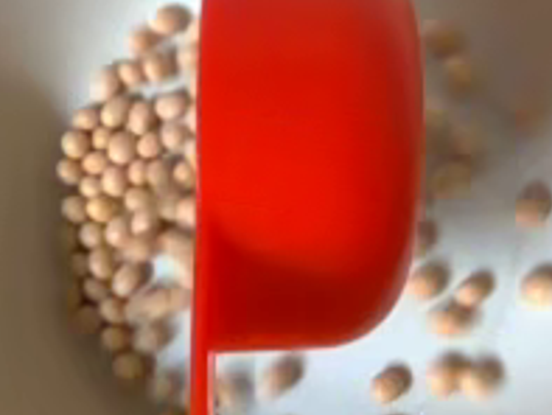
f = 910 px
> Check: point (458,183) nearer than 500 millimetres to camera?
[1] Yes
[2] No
[1] Yes
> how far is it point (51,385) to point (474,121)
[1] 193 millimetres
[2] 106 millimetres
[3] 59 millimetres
[2] 106 millimetres
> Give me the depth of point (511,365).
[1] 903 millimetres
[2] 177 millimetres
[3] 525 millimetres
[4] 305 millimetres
[2] 177 millimetres
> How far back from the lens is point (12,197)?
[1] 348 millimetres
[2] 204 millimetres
[2] 204 millimetres
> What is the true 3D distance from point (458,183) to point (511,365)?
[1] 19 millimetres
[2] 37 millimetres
[2] 37 millimetres
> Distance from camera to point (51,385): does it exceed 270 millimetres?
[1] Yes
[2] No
[2] No
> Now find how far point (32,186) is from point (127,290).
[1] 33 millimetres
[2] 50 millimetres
[1] 33 millimetres
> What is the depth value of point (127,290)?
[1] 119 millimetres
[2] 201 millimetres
[2] 201 millimetres
